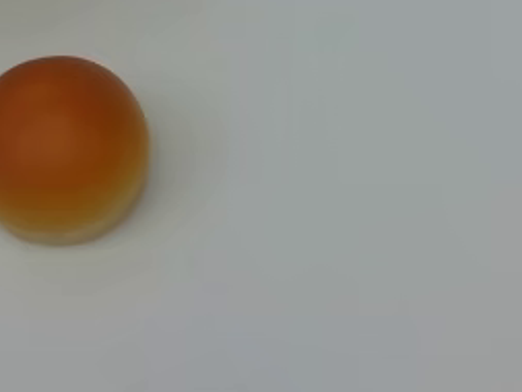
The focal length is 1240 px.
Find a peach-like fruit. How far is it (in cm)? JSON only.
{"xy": [58, 149], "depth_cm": 41.6}
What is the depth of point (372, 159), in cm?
44.8
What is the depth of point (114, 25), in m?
0.51
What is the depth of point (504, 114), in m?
0.45
